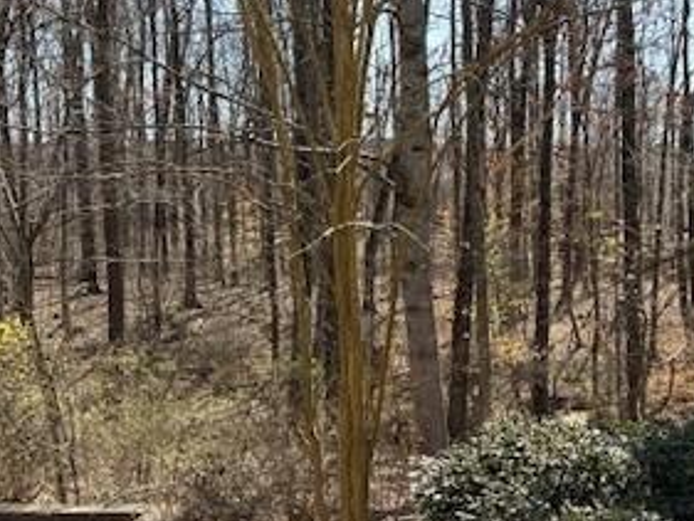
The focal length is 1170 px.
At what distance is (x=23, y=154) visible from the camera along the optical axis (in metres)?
8.80

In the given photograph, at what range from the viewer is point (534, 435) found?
444 cm

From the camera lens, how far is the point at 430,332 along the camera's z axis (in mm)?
6271

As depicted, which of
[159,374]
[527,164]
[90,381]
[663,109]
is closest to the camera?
[90,381]

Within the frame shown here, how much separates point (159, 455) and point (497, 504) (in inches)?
168

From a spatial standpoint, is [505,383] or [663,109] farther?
[663,109]

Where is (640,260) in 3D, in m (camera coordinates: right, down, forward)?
(3.87, 0.00, 15.11)

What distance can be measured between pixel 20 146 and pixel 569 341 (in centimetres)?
1246

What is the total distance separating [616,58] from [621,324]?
3.67 metres

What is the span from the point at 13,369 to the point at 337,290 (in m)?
4.22

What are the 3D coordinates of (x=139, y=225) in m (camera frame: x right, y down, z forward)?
(-4.65, -0.77, 27.42)

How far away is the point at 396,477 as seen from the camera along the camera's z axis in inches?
295

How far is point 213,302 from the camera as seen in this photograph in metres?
25.8

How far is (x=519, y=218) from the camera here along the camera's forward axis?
17.5 m

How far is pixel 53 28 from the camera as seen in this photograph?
30.9 ft

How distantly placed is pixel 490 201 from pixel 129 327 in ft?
31.5

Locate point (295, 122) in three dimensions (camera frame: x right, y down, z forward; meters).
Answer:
(-0.19, -0.53, 4.54)

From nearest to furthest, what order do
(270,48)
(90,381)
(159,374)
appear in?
1. (270,48)
2. (90,381)
3. (159,374)

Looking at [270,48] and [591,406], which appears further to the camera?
[591,406]

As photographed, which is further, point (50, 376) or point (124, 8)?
point (124, 8)

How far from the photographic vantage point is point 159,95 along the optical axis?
1462 centimetres

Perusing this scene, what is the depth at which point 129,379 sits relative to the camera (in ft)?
33.1

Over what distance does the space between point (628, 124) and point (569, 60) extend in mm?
1189
